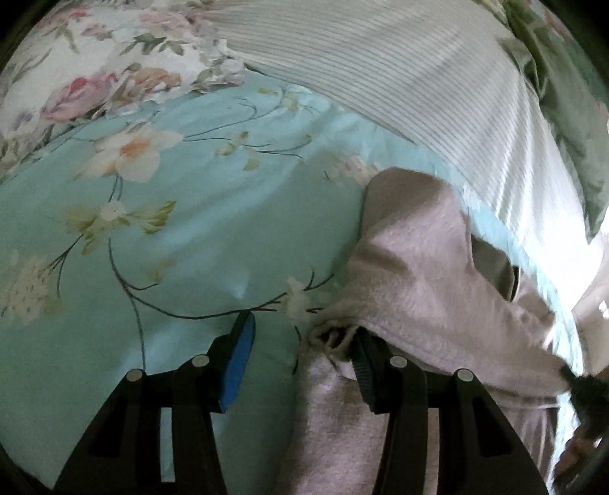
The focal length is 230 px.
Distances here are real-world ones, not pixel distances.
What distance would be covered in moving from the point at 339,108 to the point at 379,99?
3.00 inches

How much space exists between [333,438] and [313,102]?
386mm

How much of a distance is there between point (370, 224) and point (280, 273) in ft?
0.28

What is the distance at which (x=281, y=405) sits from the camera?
11.2cm

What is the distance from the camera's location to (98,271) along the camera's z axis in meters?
0.11

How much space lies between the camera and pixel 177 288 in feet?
0.42

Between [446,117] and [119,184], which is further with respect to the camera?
[446,117]

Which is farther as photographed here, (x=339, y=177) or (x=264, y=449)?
(x=339, y=177)

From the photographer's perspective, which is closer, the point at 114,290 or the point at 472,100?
the point at 114,290

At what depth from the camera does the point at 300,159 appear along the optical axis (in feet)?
0.73

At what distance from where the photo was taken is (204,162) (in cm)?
18.5

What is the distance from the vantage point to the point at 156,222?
0.14 m

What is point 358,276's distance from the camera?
0.13 m

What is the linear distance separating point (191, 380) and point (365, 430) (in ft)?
0.33

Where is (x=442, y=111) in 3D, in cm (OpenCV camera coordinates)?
(24.6, -24.8, 29.4)

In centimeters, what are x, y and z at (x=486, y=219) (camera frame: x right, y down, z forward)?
(34.8, -6.7, 33.5)

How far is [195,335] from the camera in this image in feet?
0.39

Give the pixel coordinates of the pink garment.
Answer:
(426, 274)
